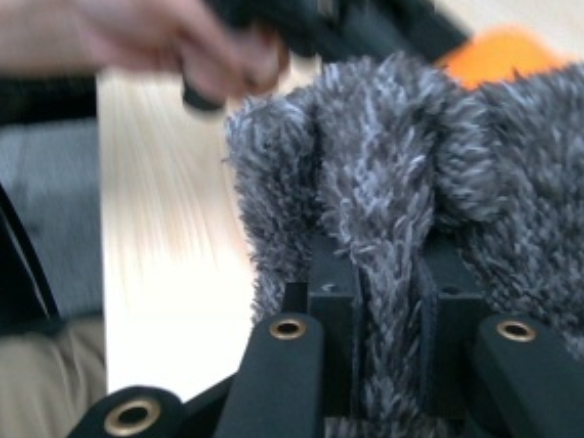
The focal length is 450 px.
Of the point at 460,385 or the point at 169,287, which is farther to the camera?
the point at 169,287

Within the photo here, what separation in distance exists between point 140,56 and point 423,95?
0.176 metres

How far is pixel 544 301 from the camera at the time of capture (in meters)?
0.084

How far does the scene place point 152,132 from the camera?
34.8 centimetres

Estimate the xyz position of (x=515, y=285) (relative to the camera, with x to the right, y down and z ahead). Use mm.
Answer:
(44, 13, 84)

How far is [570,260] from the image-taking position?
8.2 cm

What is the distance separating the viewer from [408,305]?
7.5 centimetres

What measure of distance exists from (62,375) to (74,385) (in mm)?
12

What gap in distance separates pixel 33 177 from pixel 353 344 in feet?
5.288

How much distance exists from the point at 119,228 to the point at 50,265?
3.461ft

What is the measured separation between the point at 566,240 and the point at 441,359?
35mm

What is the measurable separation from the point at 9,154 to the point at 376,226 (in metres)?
1.763

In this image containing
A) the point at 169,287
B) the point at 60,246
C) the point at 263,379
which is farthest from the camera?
the point at 60,246

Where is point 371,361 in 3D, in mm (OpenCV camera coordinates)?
(14, 24, 75)

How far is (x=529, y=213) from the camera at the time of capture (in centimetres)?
8.0

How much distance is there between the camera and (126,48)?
20.9 cm

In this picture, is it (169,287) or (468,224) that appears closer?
(468,224)

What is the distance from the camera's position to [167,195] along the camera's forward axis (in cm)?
29.8

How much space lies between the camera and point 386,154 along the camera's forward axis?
0.073 metres

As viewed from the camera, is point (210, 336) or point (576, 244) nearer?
point (576, 244)

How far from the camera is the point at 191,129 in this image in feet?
1.130

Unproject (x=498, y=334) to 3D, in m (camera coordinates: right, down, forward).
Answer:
(0.030, 0.017, 0.062)

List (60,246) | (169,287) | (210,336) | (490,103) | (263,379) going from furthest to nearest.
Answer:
(60,246) > (169,287) > (210,336) > (490,103) > (263,379)
